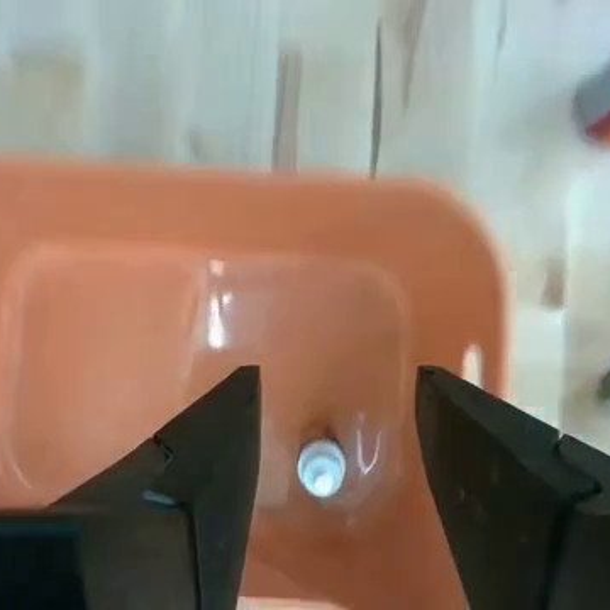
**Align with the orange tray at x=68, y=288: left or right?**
left

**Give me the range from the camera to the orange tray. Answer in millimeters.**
241 millimetres

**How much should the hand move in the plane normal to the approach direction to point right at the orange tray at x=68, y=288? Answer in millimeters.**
111 millimetres to the left, 23 millimetres down

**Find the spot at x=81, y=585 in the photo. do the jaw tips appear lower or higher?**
higher

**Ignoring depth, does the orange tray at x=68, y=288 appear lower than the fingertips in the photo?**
no

